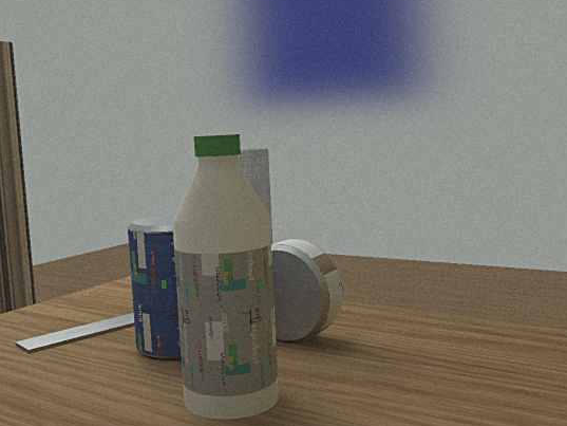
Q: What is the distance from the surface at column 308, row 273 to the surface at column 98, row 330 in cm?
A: 21.2 centimetres.
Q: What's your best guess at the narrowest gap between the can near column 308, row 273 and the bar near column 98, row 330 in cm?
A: 11.5 centimetres.
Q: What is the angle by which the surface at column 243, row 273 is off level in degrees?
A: 90°.
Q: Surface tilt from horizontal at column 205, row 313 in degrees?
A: 90°.
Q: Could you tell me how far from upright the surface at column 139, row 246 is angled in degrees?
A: 0°.
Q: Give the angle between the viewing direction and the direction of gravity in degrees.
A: 83°.
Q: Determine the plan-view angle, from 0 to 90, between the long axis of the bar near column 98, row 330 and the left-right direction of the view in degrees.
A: 43°.
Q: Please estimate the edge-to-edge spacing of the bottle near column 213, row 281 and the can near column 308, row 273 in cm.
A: 7.9 centimetres.
